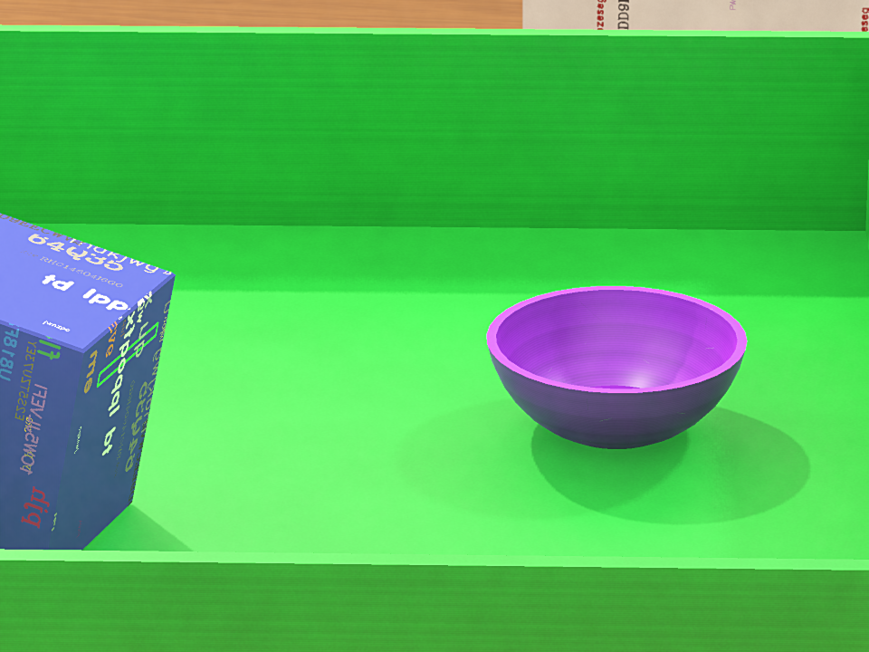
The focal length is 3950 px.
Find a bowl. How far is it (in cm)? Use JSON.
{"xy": [615, 357], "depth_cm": 126.4}
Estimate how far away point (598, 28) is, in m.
2.986
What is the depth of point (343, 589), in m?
1.004
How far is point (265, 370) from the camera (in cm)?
128.0
